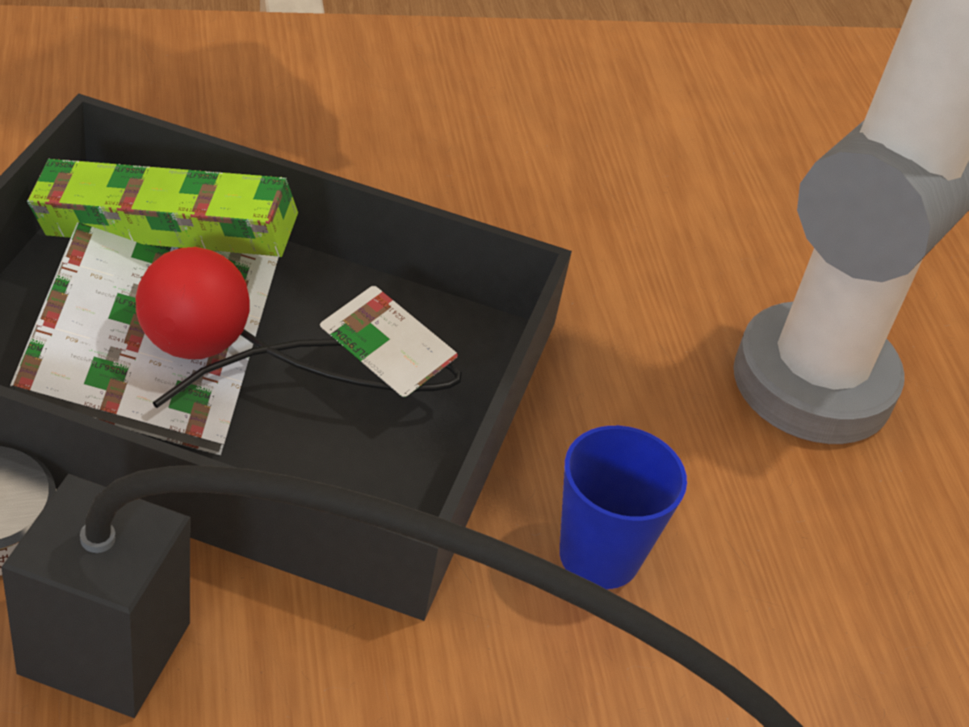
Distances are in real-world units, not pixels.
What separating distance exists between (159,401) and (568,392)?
0.985ft

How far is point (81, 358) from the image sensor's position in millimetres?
1020

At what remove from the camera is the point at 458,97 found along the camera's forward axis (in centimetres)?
135.9

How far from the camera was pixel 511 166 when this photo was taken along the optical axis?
4.261 feet

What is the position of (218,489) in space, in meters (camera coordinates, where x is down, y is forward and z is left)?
(0.063, 0.759, 0.133)

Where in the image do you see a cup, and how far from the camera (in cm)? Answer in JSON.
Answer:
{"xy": [621, 487], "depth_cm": 100.8}

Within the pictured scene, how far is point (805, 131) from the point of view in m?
1.398

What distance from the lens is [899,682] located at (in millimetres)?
976

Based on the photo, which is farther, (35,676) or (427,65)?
(427,65)

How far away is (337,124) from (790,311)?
0.435 m

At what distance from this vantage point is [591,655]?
0.957 meters

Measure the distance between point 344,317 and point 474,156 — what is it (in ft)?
0.946

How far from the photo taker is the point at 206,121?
4.213 feet

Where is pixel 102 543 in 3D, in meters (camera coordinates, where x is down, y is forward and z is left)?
(0.098, 0.828, 0.209)

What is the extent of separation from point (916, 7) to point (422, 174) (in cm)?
47.7

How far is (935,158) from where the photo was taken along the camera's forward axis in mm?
958

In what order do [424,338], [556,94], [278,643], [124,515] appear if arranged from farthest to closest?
[556,94]
[424,338]
[278,643]
[124,515]

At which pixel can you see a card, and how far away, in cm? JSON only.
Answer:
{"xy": [388, 341], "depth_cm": 106.0}

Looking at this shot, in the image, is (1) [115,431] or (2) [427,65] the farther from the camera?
(2) [427,65]
